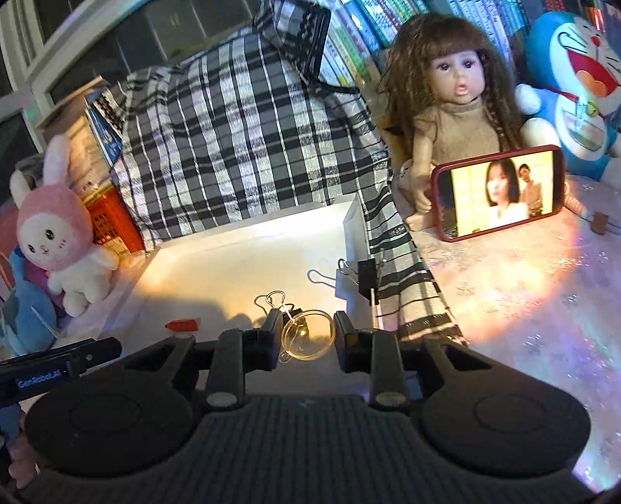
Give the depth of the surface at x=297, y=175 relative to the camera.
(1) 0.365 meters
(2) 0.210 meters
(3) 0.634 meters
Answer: (1) 0.365 meters
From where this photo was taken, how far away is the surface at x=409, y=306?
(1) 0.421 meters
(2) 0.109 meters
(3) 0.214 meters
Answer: (3) 0.214 meters
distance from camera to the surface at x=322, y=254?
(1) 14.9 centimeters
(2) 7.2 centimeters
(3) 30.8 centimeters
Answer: (3) 30.8 centimeters
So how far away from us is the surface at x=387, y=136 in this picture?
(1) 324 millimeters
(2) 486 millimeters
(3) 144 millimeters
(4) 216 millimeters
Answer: (1) 324 millimeters
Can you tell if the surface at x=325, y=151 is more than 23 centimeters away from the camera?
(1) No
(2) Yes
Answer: (2) Yes
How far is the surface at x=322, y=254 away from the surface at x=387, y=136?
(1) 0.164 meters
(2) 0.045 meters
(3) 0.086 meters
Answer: (1) 0.164 meters
